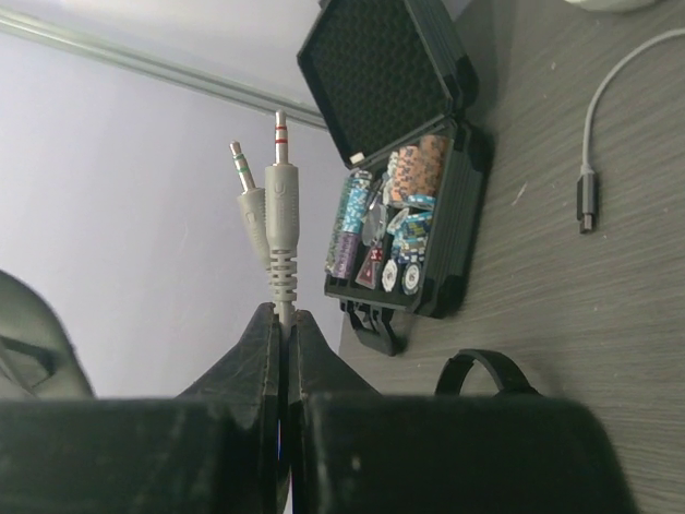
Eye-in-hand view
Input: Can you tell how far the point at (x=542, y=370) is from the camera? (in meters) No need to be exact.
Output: 0.39 meters
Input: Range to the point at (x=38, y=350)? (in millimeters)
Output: 218 millimeters
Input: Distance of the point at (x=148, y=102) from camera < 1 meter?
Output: yes
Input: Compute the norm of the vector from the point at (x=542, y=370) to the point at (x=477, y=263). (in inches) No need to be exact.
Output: 6 inches
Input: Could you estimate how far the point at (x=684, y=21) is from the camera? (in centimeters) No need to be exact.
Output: 34 centimeters
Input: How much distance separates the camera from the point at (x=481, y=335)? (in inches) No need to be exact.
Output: 18 inches
